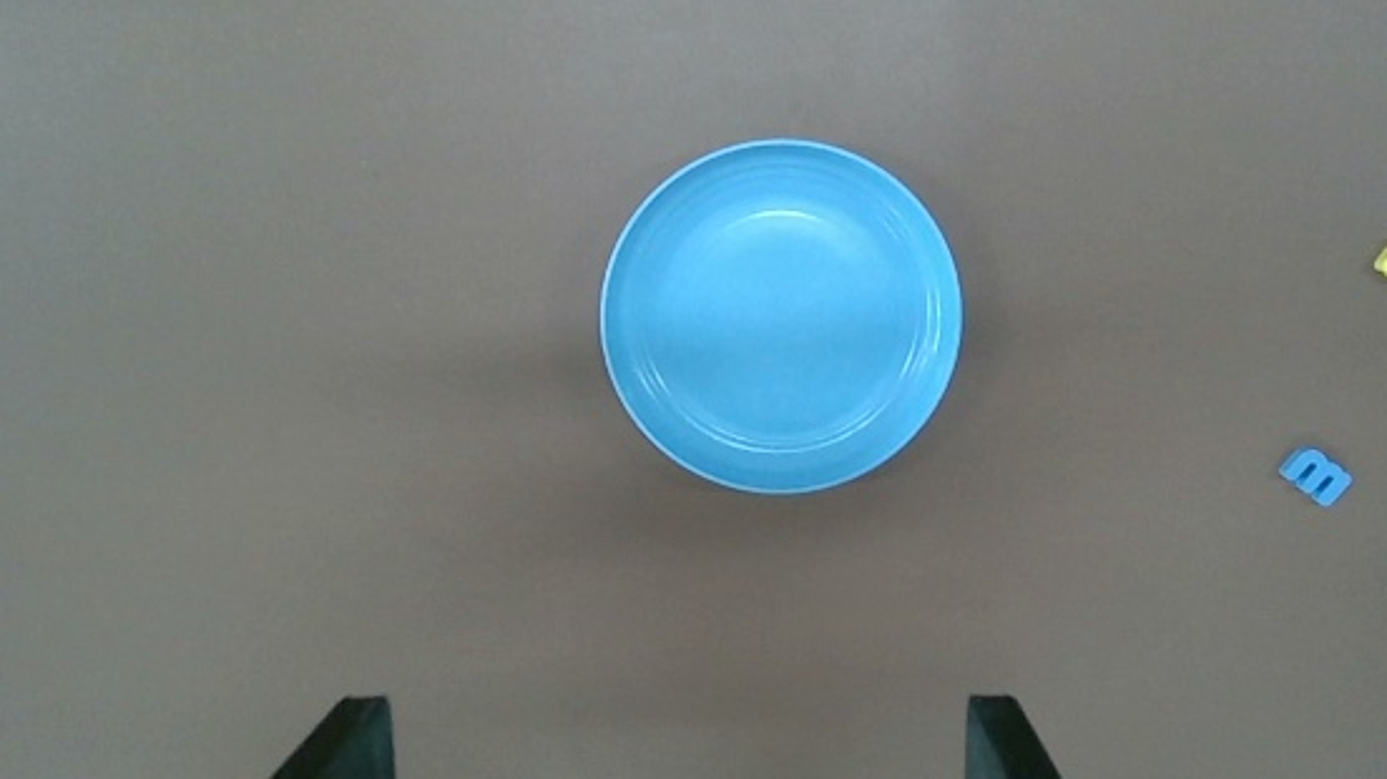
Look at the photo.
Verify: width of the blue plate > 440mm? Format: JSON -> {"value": false}
